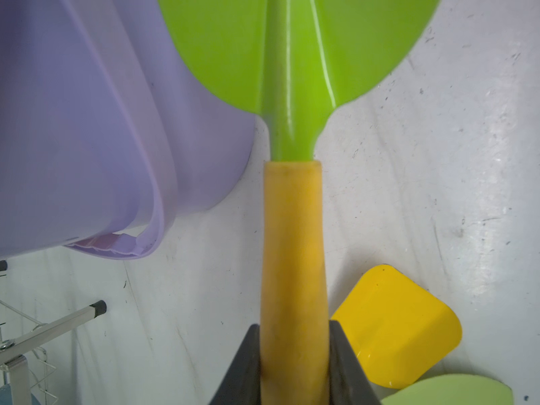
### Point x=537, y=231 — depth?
13.6 cm

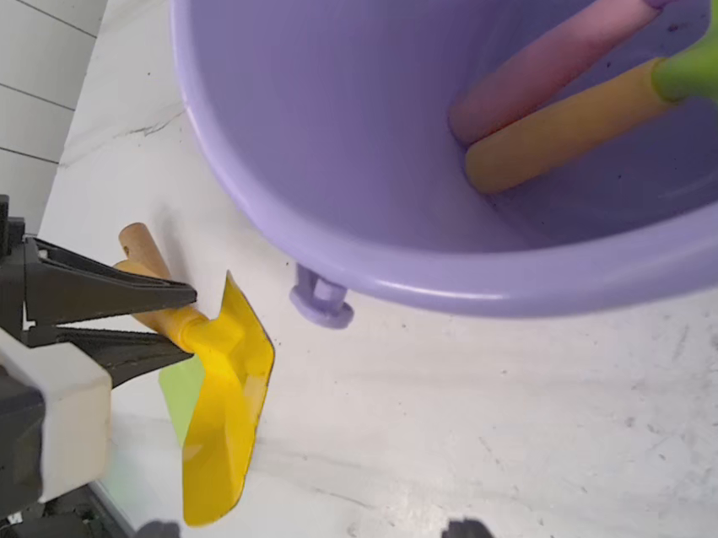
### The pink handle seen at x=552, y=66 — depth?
24.0 cm

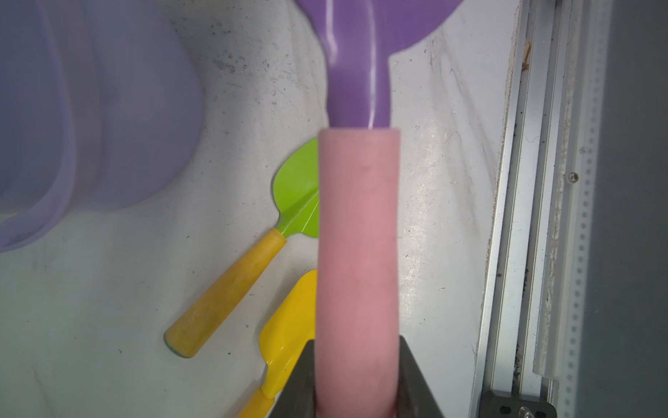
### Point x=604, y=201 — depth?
24.8 cm

